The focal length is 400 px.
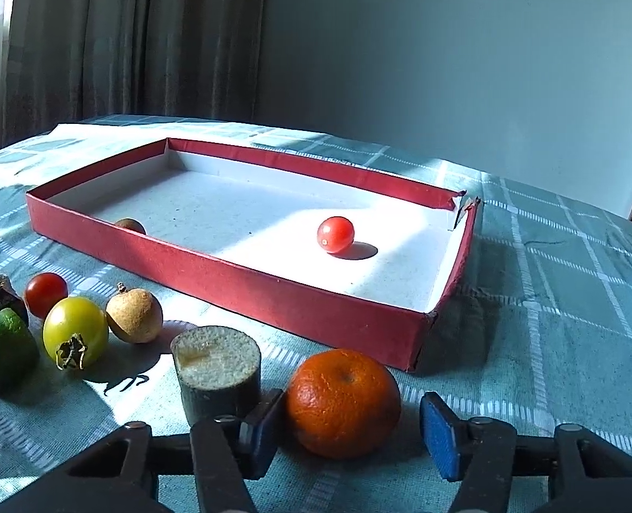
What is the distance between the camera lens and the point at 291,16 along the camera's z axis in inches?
45.95

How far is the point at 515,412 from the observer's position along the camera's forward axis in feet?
0.53

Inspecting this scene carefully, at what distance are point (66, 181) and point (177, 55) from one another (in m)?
0.88

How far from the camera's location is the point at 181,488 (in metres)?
0.12

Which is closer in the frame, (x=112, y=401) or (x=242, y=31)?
(x=112, y=401)

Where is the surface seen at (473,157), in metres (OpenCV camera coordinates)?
(0.412, -0.274, 1.012)

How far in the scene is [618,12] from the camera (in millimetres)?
642

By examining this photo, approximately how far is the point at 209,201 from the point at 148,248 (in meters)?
0.13

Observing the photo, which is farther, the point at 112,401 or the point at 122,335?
the point at 122,335

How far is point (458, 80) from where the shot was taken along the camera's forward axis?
3.158 feet

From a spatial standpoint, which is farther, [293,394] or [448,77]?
[448,77]

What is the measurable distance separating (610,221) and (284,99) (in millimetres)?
1071

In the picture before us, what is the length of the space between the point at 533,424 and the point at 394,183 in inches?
9.35

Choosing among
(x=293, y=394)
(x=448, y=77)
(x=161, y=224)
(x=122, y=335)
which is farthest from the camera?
(x=448, y=77)

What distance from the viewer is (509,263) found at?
0.990ft

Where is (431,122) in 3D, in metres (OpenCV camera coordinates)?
(0.308, -0.376, 1.048)

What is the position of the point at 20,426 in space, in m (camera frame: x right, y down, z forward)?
(-0.132, 0.068, 0.132)

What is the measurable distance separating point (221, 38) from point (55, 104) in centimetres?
55.7

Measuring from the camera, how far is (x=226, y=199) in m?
0.35

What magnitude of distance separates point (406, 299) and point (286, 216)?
0.426ft

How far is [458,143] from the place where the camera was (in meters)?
1.02

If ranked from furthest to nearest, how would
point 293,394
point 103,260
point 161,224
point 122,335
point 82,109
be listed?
point 82,109, point 161,224, point 103,260, point 122,335, point 293,394

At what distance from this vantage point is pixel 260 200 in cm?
35.1
